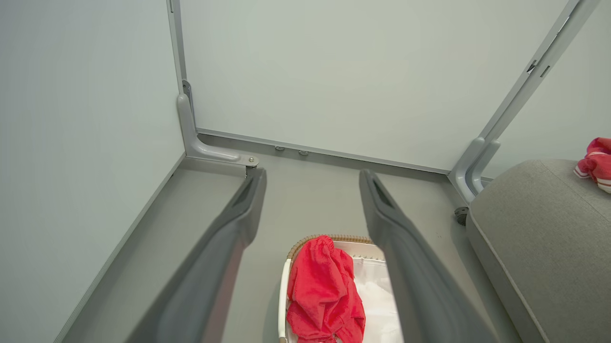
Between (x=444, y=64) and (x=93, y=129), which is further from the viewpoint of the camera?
(x=444, y=64)

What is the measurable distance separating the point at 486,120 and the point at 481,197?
28.4cm

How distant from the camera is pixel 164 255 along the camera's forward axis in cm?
52.3

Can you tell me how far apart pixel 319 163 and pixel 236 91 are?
0.390 meters

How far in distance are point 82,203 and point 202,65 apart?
467 millimetres

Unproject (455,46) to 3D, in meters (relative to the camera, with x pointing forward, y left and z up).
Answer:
(0.620, -0.405, 0.318)

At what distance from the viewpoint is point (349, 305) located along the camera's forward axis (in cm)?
38.8

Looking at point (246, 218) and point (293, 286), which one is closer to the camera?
point (246, 218)

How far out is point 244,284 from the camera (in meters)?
0.508

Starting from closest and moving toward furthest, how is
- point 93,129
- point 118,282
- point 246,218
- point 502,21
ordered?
point 246,218
point 93,129
point 118,282
point 502,21

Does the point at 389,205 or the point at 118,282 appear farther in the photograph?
the point at 118,282

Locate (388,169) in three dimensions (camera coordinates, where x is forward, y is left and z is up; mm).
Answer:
(947, -337, -24)

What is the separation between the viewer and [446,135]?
0.789m

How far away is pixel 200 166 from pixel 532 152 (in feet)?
3.881

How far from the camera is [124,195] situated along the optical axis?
43.5cm

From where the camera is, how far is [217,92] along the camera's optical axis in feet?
2.303

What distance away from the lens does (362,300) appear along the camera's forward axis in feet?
1.583

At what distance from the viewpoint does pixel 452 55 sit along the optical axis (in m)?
0.633

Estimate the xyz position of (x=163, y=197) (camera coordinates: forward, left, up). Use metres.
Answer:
(0.642, 0.400, -0.097)

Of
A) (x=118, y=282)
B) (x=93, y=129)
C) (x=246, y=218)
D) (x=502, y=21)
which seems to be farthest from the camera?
(x=502, y=21)

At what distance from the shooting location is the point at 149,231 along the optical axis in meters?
0.561

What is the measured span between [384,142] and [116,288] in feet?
2.686

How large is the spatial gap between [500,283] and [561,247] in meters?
0.178
